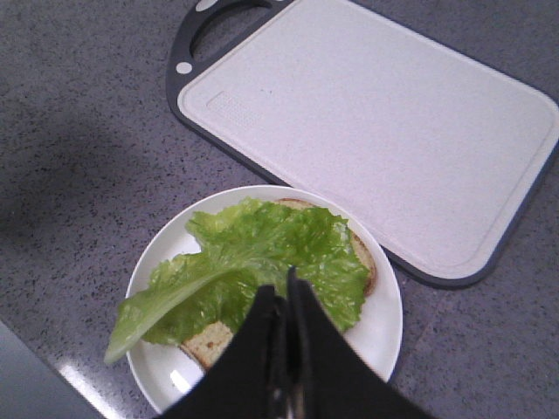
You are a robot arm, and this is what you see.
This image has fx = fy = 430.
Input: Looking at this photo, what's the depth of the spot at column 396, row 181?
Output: 363 millimetres
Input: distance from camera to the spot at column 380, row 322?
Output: 288 millimetres
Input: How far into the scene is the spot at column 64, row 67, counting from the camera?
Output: 433 millimetres
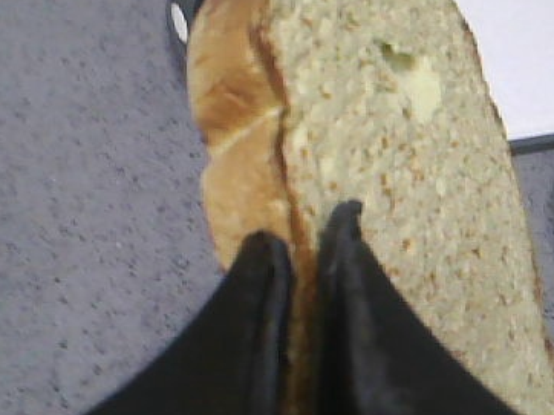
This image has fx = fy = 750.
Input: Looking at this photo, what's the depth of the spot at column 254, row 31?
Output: 116 millimetres
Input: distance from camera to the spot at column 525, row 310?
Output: 158 millimetres
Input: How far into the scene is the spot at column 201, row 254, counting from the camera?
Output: 361 millimetres
